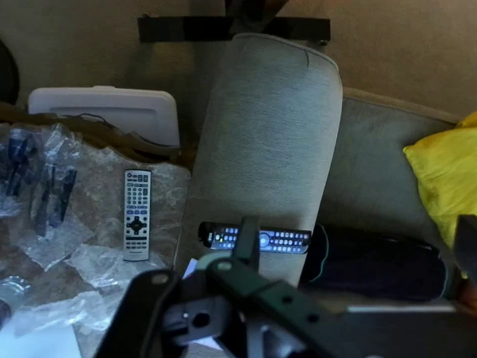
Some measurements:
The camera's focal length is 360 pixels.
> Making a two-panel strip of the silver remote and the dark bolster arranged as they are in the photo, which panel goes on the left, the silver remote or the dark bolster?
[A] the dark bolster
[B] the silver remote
B
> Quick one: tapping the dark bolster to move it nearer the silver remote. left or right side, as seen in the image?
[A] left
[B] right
B
